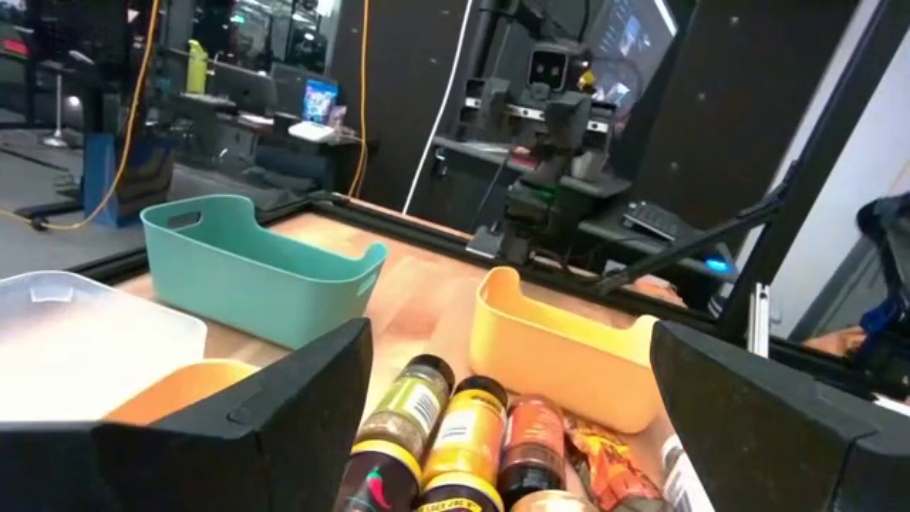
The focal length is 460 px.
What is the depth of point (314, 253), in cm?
54.3
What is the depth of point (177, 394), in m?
0.259
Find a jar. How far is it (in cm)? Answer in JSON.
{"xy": [400, 424], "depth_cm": 29.5}
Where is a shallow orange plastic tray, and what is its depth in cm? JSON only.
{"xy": [550, 353], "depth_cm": 43.4}
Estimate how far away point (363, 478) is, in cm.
24.2
